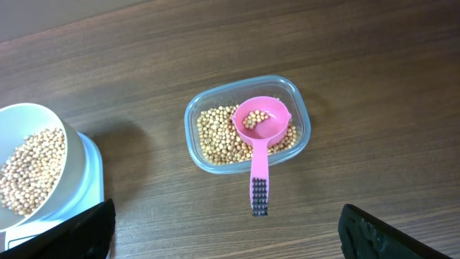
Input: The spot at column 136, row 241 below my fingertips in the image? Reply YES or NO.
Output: YES
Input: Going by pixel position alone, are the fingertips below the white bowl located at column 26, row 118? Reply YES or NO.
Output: YES
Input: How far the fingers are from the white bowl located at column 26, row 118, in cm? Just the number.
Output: 38.8
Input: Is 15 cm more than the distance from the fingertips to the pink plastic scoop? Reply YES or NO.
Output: NO
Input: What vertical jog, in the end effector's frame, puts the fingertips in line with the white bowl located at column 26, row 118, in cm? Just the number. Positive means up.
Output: -5.5
